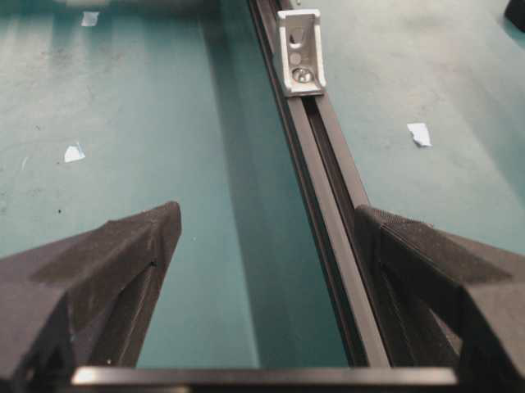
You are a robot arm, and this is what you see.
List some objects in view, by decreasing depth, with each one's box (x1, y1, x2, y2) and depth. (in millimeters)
1. white paper scrap: [81, 11, 99, 27], 336 mm
2. white paper scrap: [407, 123, 432, 147], 279 mm
3. white paper scrap: [64, 142, 85, 163], 255 mm
4. silver metal bracket: [274, 10, 326, 97], 243 mm

